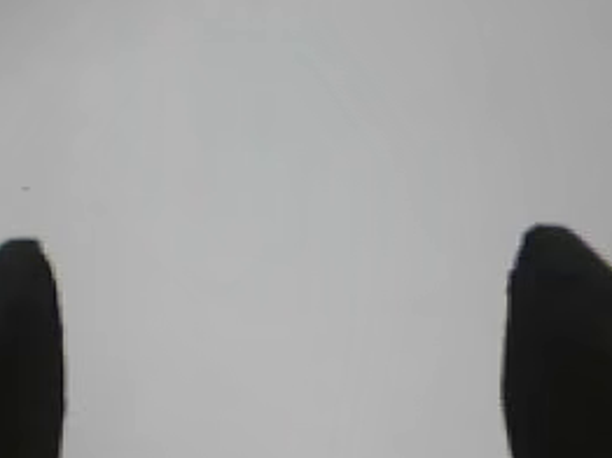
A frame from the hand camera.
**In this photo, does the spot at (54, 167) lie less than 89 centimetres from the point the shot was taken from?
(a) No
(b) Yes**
(b) Yes

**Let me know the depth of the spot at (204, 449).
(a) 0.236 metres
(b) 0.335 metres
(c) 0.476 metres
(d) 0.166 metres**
(b) 0.335 metres

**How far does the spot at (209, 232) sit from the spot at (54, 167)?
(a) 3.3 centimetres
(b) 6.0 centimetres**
(b) 6.0 centimetres

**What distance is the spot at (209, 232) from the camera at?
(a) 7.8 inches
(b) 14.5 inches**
(b) 14.5 inches

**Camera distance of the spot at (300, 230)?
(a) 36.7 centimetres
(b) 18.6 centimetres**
(a) 36.7 centimetres

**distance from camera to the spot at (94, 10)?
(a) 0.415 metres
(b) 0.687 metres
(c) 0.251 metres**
(a) 0.415 metres

